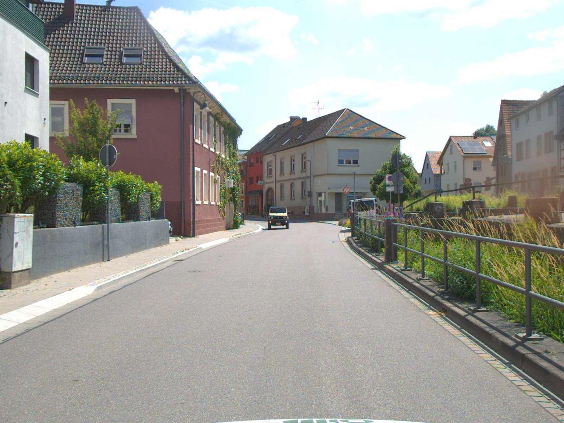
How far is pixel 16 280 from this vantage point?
34.2 feet

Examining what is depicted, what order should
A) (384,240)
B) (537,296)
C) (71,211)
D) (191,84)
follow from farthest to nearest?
(191,84) → (384,240) → (71,211) → (537,296)

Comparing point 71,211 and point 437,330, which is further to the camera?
point 71,211

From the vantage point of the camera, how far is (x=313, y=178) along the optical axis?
65901 mm

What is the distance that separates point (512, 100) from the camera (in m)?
63.7

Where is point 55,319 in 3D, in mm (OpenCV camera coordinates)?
(-3079, 1406, 7847)

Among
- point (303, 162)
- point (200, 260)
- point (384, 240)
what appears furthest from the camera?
point (303, 162)

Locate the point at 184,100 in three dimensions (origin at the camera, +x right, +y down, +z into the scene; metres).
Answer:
(-4.94, -5.37, 29.07)

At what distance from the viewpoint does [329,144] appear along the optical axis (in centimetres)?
6256

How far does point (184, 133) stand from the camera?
29.0 meters

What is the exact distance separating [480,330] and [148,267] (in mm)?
9307

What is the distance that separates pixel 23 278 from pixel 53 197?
2.91 metres

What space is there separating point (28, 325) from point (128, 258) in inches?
361

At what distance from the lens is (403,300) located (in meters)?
9.41

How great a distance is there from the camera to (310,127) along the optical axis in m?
73.6

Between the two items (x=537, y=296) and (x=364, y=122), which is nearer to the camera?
(x=537, y=296)

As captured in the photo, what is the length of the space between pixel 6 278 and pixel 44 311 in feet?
7.89

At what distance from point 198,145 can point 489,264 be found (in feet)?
78.0

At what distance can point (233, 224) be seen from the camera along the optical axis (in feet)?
143

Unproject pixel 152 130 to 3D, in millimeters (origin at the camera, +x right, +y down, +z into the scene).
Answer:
(-6512, -3900, 28842)

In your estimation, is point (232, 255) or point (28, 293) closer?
point (28, 293)

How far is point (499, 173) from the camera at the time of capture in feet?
216

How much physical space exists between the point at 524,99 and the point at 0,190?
210ft
